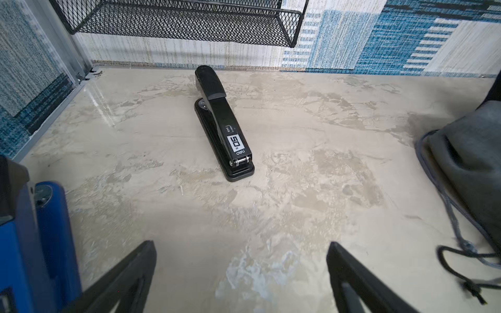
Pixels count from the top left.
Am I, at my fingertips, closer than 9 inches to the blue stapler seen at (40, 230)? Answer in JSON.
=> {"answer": true}
